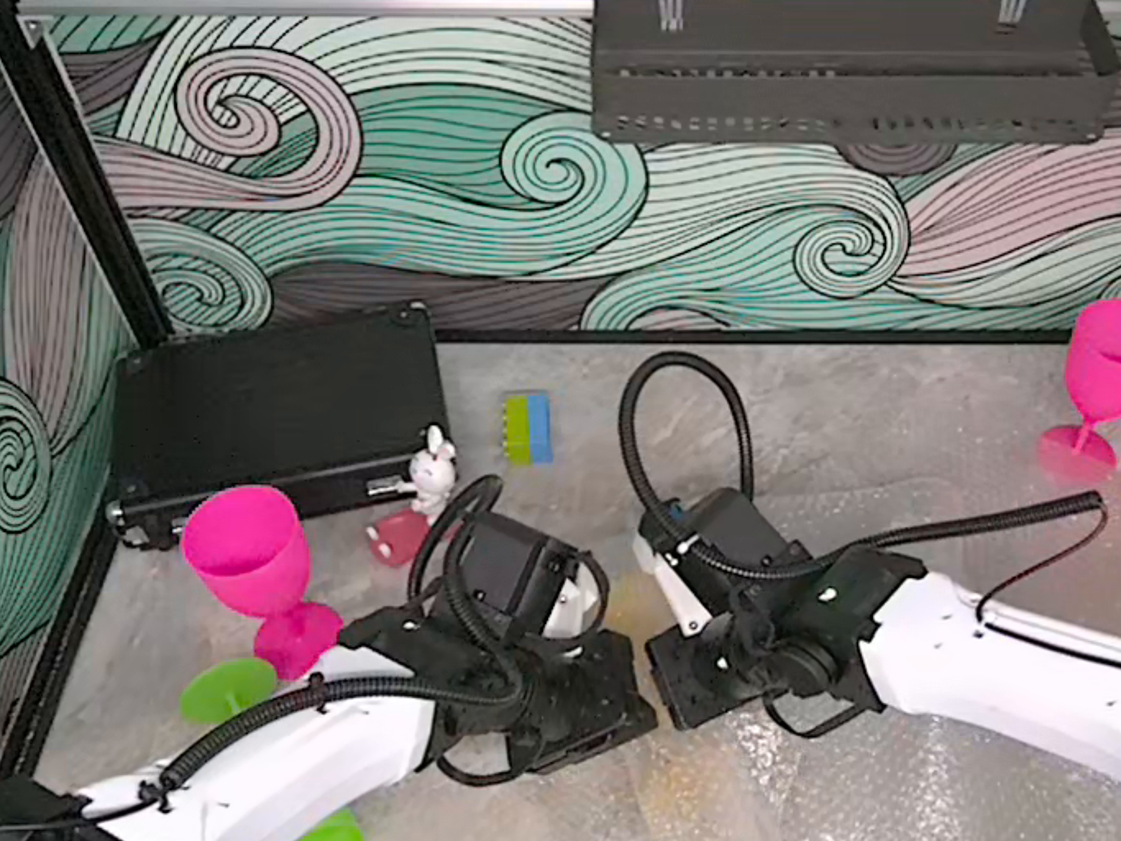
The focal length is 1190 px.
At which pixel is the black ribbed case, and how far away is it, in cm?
(335, 403), 119.7 cm
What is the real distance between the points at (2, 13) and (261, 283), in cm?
34.4
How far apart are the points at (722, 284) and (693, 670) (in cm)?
53.4
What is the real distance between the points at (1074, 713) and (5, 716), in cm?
88.4
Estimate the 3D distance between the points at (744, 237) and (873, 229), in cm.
13.0
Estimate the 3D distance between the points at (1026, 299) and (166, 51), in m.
0.855
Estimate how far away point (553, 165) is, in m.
1.135
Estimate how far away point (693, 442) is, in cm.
114.3
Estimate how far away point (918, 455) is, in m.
1.142
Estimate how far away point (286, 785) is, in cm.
52.0
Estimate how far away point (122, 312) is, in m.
1.216
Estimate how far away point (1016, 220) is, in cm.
117.8
